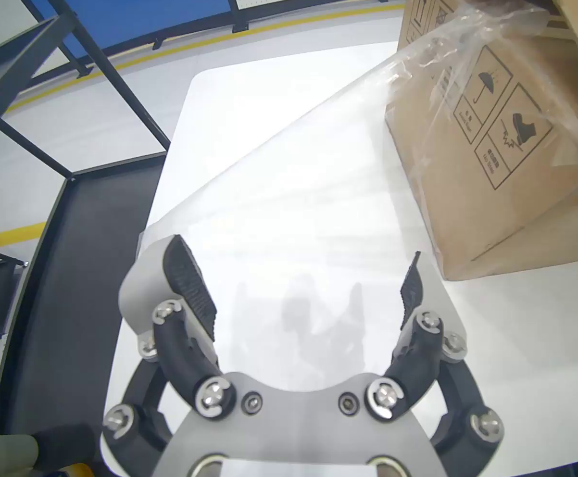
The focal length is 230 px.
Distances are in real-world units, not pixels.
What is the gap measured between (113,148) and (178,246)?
5.723 feet

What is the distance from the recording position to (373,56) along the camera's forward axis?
380 mm

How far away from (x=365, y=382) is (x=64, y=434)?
1.783 feet

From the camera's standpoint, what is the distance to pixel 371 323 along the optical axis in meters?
0.204

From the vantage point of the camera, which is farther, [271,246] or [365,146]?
[365,146]

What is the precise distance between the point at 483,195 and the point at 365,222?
0.396ft

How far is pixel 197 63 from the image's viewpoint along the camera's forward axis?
171.8 cm

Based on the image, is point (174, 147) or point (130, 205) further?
point (130, 205)

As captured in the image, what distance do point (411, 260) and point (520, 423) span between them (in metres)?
0.155

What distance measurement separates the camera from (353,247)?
240 millimetres

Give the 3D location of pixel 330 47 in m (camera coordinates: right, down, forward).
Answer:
(0.278, -1.315, 1.535)

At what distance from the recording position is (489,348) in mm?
175

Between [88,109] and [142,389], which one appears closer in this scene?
[142,389]

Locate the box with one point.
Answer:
(487, 132)

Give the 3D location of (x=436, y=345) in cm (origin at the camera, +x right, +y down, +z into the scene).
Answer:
(4.7, 3.4, 6.9)

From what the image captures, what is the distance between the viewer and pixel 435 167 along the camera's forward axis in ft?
0.636

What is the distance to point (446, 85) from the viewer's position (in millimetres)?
159

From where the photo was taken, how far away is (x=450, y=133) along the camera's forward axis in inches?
6.48
